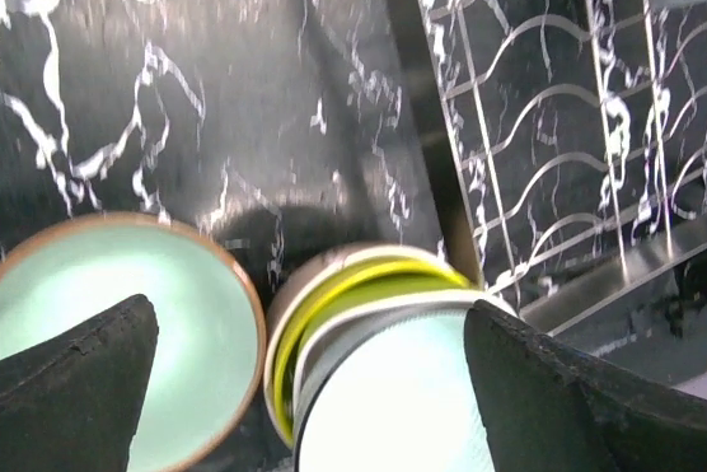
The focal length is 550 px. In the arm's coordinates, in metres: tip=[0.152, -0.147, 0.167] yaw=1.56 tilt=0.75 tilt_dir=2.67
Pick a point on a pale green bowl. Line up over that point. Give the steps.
Pale green bowl: pixel (107, 257)
Going straight down, the gripper lands at: (200, 213)
Offset right in the image ≈ -0.048 m
Offset up in the image ≈ -0.007 m
Image right, in the arm's axes = (cos(yaw), sin(yaw)) = (cos(1.56), sin(1.56)) = (0.011, 1.000)
Image up, in the arm's axes = (-sin(yaw), cos(yaw)) = (-1.000, 0.011)
Move = offset right * image right + offset up * image up = -0.048 * (0.011, 1.000) + (-0.007) * (-1.000, 0.011) = (0.006, -0.048) m
Goal = tip + move = (0.152, -0.147) + (0.006, -0.048) = (0.158, -0.195) m
Distance to move = sqrt(0.006^2 + (-0.048)^2) = 0.048 m
Lined up before moving (within 0.02 m)? 0.048 >= 0.02, so no
